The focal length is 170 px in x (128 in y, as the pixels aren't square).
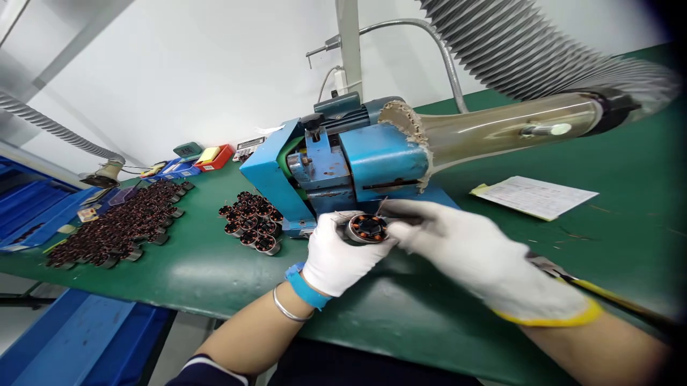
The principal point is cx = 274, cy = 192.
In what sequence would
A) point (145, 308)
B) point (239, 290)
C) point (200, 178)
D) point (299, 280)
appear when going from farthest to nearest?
point (200, 178) → point (145, 308) → point (239, 290) → point (299, 280)

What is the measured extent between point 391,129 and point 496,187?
258 millimetres

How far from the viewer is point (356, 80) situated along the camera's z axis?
49.3cm

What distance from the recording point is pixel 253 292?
313 millimetres

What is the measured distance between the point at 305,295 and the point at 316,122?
0.330 meters

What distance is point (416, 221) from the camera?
21.8 centimetres

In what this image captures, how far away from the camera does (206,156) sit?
827mm

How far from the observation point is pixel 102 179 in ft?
2.928

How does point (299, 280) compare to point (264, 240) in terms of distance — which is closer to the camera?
point (299, 280)

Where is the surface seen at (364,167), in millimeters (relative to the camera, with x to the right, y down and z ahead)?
(104, -39, 196)

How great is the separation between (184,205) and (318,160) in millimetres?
625

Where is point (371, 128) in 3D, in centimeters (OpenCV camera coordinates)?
(14.6, -12.8, 25.6)

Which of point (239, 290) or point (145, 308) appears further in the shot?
point (145, 308)

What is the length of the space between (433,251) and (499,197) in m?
0.277

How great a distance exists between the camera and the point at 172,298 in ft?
1.190

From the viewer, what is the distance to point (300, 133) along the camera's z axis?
324 mm

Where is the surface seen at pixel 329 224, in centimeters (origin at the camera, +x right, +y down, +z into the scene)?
(6.6, 5.1, 20.7)

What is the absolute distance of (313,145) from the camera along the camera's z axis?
28.8cm

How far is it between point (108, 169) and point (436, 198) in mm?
1368

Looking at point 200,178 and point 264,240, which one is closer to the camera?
point 264,240

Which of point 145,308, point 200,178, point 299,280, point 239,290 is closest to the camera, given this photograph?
point 299,280

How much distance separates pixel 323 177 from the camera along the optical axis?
22.6cm

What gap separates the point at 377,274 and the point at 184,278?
417mm
